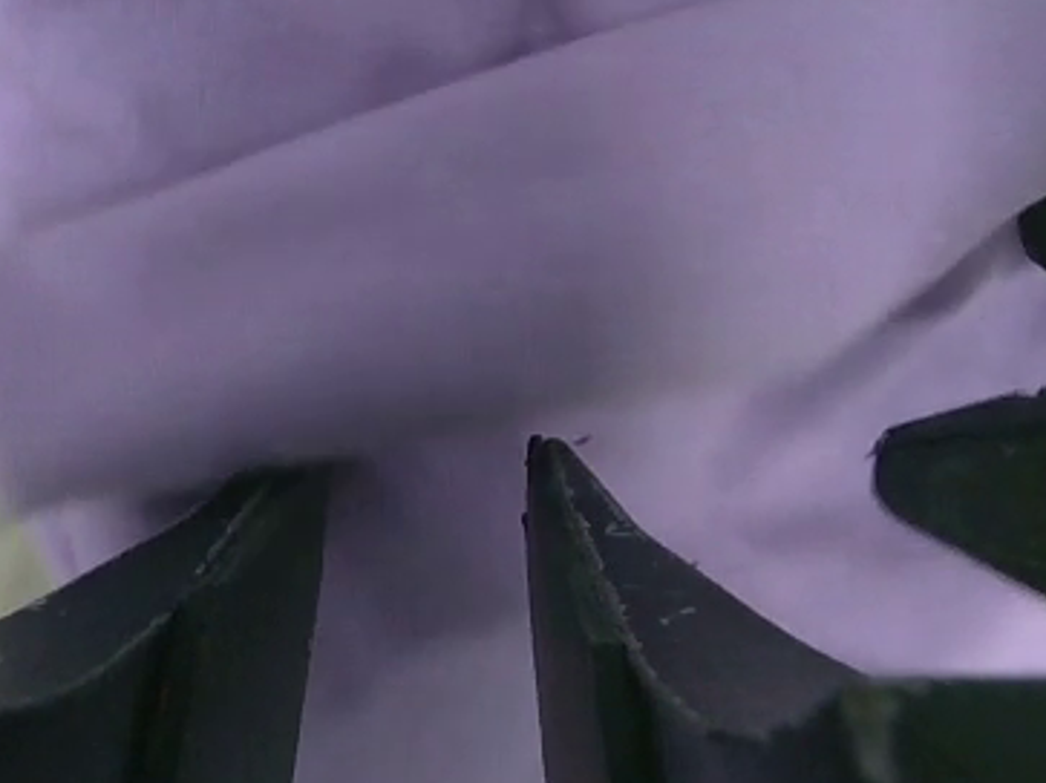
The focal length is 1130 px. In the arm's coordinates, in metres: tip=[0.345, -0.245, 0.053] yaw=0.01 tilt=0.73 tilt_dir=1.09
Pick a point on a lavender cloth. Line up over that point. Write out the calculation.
Lavender cloth: at (419, 122)
Where the gripper would land: (410, 445)
Error right in the picture: about 0.003 m
Error up in the picture: about 0.043 m
Picture right, in the arm's axes = (cos(yaw), sin(yaw)) = (cos(0.01), sin(0.01)) = (1.000, 0.010)
Picture up, in the arm's axes = (-sin(yaw), cos(yaw)) = (-0.010, 1.000)
Move = error right * picture right + error up * picture up = 0.003 * (1.000, 0.010) + 0.043 * (-0.010, 1.000) = (0.003, 0.043) m
Goal = tip + move = (0.345, -0.245) + (0.003, 0.043) = (0.348, -0.202) m
Length of the move = sqrt(0.003^2 + 0.043^2) = 0.043 m
Lined up before moving (within 0.02 m)? 0.043 >= 0.02, so no
